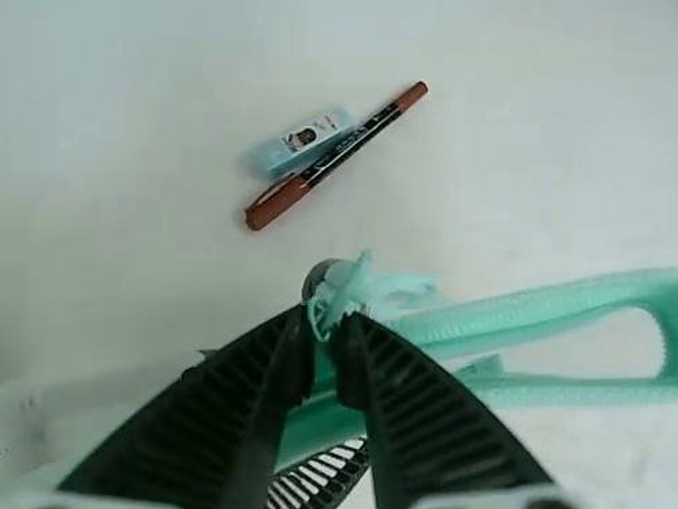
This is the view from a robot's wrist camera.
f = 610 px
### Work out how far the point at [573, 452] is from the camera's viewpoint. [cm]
The depth is 33.0 cm.

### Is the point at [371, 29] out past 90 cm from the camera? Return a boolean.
false

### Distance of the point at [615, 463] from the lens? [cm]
I'd say 32.9 cm.

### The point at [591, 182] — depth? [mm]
376 mm or so.

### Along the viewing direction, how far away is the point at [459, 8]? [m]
The point at [459, 8] sits about 0.412 m away.

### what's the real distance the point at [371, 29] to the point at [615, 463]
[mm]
They're about 299 mm apart.

